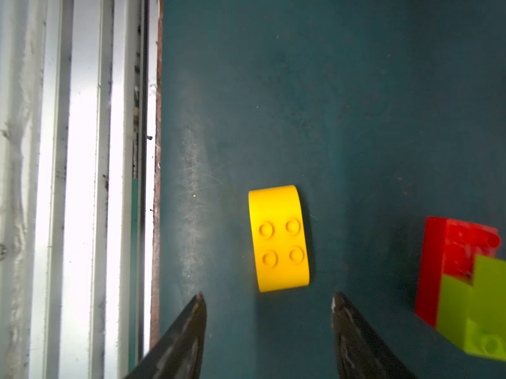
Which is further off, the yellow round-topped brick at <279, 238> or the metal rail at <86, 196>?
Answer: The metal rail
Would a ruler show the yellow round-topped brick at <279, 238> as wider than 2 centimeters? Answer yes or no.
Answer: Yes
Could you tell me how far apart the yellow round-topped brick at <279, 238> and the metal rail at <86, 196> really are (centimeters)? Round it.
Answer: About 14 centimeters
